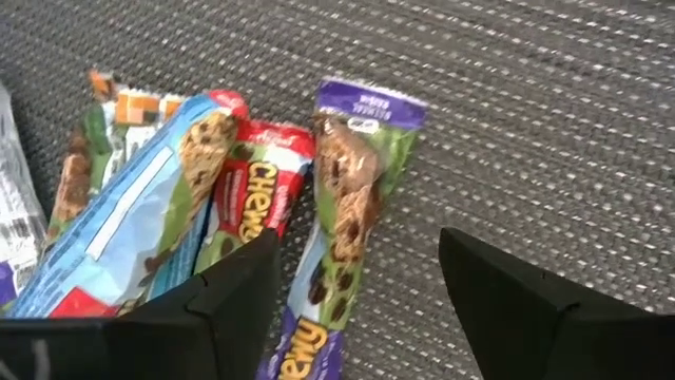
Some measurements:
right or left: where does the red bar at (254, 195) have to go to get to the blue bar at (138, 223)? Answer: left
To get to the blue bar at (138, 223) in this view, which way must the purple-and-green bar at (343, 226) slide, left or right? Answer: left
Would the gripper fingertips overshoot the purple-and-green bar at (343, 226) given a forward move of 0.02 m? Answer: yes
